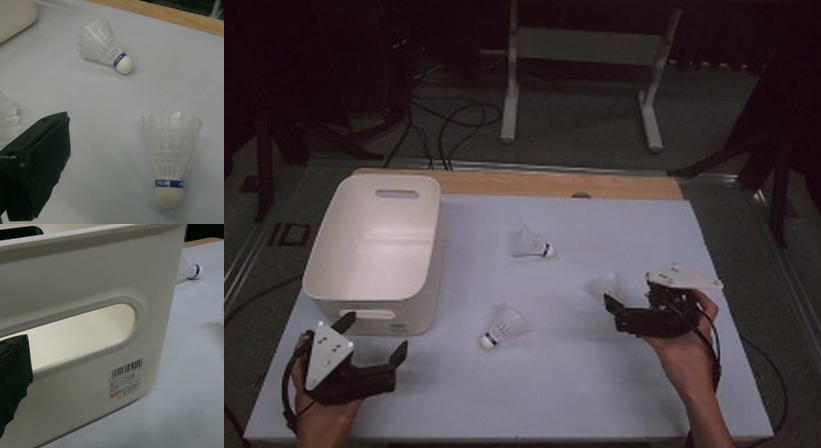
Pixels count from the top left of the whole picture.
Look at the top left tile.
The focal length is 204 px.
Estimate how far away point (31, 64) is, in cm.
31.2
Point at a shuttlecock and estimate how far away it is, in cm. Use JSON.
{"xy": [170, 154], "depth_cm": 18.2}
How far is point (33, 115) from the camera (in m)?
0.253
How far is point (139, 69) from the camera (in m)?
0.306
